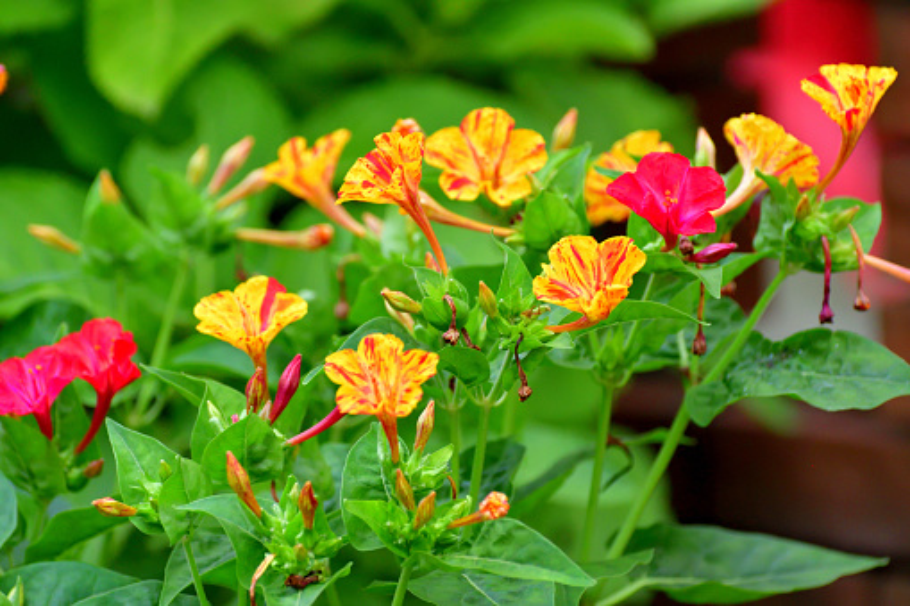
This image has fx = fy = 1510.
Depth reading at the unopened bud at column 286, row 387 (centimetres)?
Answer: 40.4 cm
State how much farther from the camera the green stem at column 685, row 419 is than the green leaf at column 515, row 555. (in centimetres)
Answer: 7.3 cm
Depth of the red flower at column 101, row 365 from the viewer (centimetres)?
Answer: 43.2 cm
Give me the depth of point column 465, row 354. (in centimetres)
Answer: 38.9 cm
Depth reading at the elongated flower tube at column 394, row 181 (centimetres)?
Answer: 40.9 cm
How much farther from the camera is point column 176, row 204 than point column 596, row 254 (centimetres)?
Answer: 15.5 cm
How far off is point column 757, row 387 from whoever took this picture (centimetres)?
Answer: 43.6 cm
